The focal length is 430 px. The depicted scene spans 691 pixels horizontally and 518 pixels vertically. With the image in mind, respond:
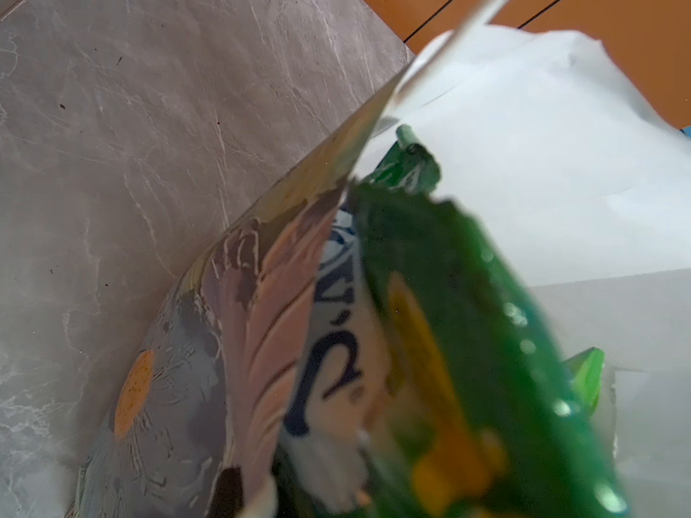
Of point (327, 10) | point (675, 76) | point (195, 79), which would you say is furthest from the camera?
point (675, 76)

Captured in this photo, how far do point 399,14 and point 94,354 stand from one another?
50.4 centimetres

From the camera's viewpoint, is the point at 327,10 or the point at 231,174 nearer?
the point at 231,174

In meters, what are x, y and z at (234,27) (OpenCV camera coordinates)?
(-0.108, -0.209, 0.398)

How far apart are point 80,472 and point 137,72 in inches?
11.11

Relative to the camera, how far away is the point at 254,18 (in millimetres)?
417

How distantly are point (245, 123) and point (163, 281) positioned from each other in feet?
0.526

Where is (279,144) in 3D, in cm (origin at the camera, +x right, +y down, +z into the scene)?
(-6.5, -10.1, 40.2)

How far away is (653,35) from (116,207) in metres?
0.547

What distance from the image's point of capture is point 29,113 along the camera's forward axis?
0.267 m

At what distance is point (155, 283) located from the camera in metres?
0.300

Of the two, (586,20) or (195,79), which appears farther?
(586,20)

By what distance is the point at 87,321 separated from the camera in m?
0.264

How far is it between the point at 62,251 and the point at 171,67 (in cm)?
17.8

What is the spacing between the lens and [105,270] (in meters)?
0.278

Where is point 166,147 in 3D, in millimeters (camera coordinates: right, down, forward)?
(-146, -86, 328)

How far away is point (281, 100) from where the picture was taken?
0.415 metres

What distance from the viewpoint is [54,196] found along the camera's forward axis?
0.266m

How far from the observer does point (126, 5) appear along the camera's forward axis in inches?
13.07

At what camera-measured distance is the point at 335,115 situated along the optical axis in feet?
1.496

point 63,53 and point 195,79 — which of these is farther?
point 195,79

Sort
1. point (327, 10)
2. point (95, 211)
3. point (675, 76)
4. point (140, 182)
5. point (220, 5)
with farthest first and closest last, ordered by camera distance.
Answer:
1. point (675, 76)
2. point (327, 10)
3. point (220, 5)
4. point (140, 182)
5. point (95, 211)

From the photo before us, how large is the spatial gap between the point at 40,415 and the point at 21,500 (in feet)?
0.145
